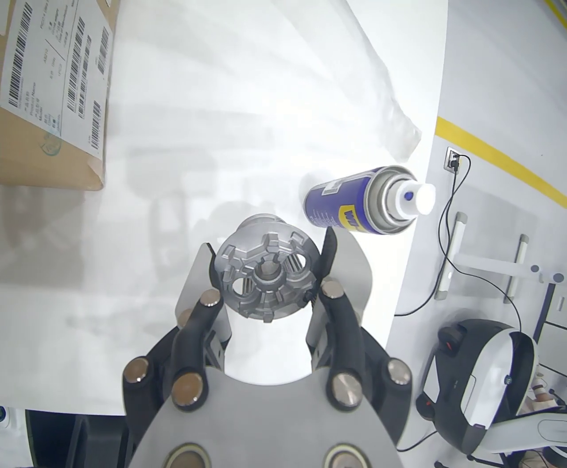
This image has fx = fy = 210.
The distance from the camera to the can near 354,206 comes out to 13.9 cm.
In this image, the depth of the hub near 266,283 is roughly 10.6 cm.
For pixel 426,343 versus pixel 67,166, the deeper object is pixel 426,343.
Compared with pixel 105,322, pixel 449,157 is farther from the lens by 86.4 cm.
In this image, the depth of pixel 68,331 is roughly 17.8 cm.
